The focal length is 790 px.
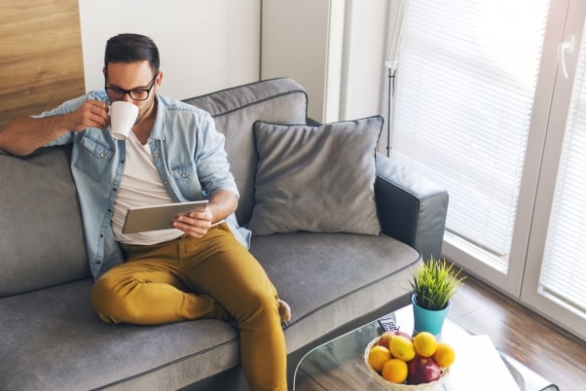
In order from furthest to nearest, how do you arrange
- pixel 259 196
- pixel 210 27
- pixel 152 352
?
pixel 210 27
pixel 259 196
pixel 152 352

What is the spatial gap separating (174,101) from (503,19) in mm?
1303

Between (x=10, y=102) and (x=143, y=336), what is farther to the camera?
(x=10, y=102)

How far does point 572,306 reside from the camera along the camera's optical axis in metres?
3.05

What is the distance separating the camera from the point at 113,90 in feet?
7.81

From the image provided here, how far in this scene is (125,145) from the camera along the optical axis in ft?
8.18

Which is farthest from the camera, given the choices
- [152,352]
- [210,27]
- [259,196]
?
[210,27]

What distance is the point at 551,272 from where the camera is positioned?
3.08 meters

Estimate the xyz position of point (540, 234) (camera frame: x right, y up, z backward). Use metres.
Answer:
(0.95, -0.15, -3.07)

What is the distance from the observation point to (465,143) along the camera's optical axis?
328 centimetres

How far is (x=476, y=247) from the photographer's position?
11.1 feet

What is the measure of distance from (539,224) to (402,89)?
888mm

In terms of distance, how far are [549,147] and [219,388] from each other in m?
1.51

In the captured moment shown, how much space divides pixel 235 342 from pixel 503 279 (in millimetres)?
1422

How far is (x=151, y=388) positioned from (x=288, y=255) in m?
0.72

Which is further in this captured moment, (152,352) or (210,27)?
(210,27)

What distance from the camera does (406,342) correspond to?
208 cm

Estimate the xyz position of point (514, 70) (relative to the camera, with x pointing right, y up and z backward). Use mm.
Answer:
(838, 474, -3016)

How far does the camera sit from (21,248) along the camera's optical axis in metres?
2.41

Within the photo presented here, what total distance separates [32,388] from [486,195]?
1.98m

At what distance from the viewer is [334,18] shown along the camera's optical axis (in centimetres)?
341

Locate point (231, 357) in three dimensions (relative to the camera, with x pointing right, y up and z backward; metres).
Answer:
(-0.18, -0.47, -2.30)

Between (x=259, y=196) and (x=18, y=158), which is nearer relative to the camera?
(x=18, y=158)
